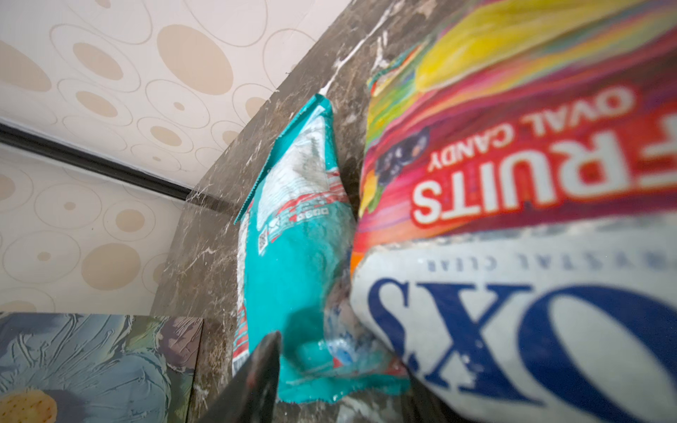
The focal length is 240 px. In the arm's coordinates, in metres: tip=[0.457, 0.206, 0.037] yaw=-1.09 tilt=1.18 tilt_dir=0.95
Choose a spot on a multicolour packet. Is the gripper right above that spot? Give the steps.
Multicolour packet: at (513, 153)
Where the gripper would land: (335, 344)
Offset right in the image ≈ 0.076 m
Offset up in the image ≈ 0.031 m
Image right, in the arm's axes = (cos(yaw), sin(yaw)) = (cos(-1.09), sin(-1.09)) = (0.462, -0.887)
Image up, in the arm's axes = (-sin(yaw), cos(yaw)) = (0.887, 0.462)
Move = offset right * image right + offset up * image up = 0.076 * (0.462, -0.887) + 0.031 * (0.887, 0.462) = (0.063, -0.053) m
Goal = tip + move = (0.457, 0.206) + (0.063, -0.053) = (0.520, 0.153) m
Distance to move = sqrt(0.063^2 + (-0.053)^2) = 0.082 m
Lined up (within 0.02 m)? 0.082 >= 0.02, so no
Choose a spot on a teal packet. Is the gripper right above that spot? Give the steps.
Teal packet: at (304, 256)
Where the gripper would land: (335, 344)
Offset right in the image ≈ 0.001 m
Offset up in the image ≈ 0.030 m
Image right, in the arm's axes = (cos(yaw), sin(yaw)) = (cos(-1.09), sin(-1.09)) = (0.462, -0.887)
Image up, in the arm's axes = (-sin(yaw), cos(yaw)) = (0.887, 0.462)
Move = offset right * image right + offset up * image up = 0.001 * (0.462, -0.887) + 0.030 * (0.887, 0.462) = (0.027, 0.013) m
Goal = tip + move = (0.457, 0.206) + (0.027, 0.013) = (0.484, 0.219) m
Distance to move = sqrt(0.027^2 + 0.013^2) = 0.030 m
Lined up (within 0.02 m)? 0.030 >= 0.02, so no
